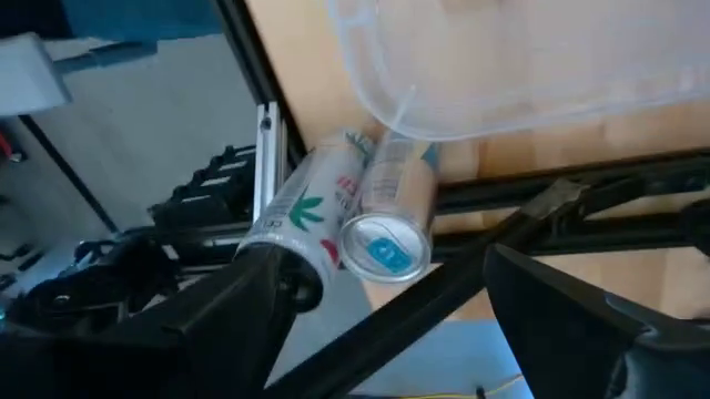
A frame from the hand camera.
I need the distance between the fingertips and the white-labelled can at column 385, row 237.
Close to 9.2 cm.
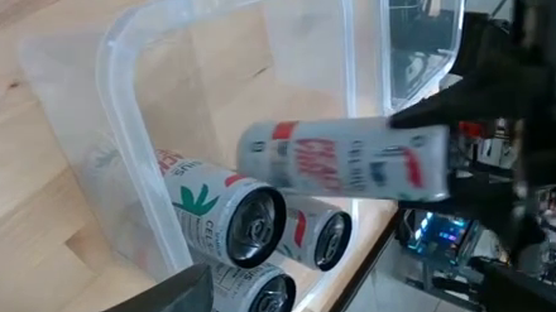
I need the distance between the fingertips and the far-edge can at column 229, row 206.
Close to 13.7 cm.
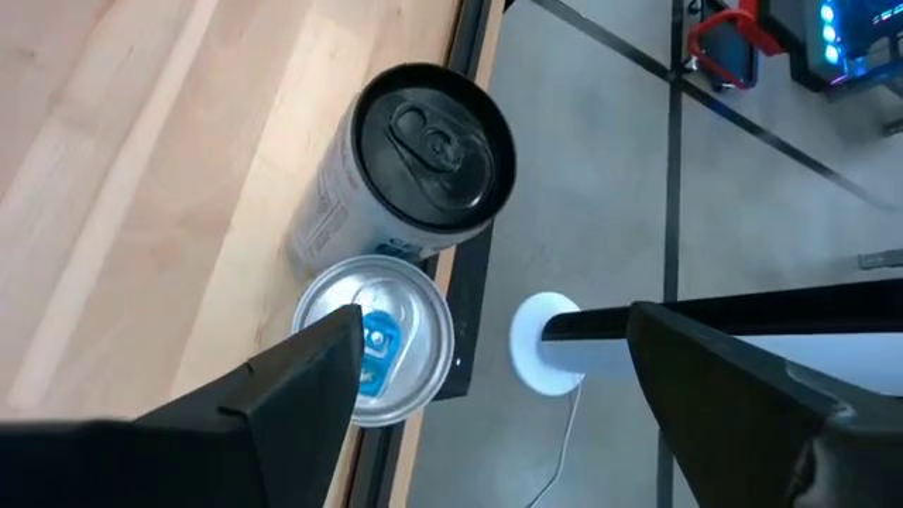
I need the distance between the fingertips and the dark-topped can at column 409, row 191.
Close to 4.7 cm.
